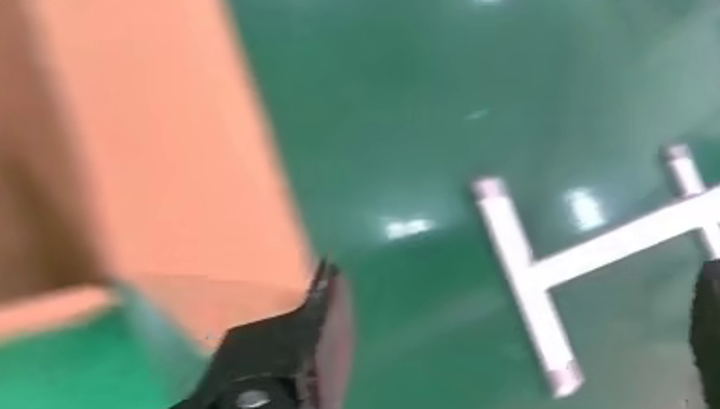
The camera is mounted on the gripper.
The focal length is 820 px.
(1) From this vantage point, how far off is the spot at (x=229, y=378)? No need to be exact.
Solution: Approx. 5 in.
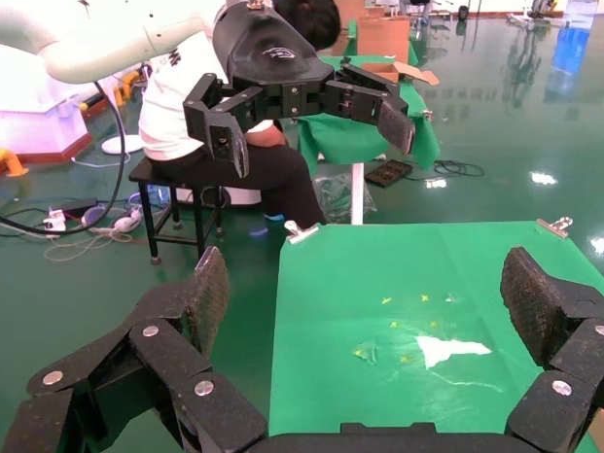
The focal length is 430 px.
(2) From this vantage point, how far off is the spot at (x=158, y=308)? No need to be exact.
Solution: Approx. 4 in.
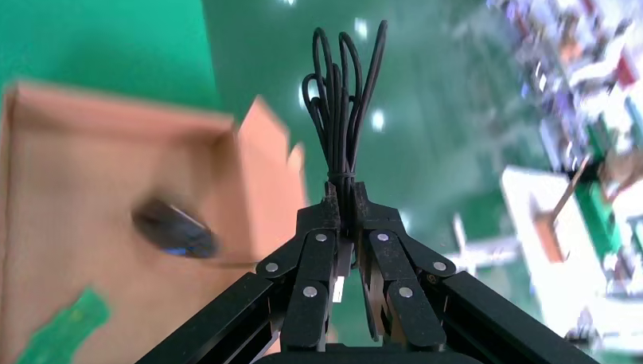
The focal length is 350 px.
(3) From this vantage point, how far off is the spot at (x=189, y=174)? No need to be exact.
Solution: Approx. 13 in.
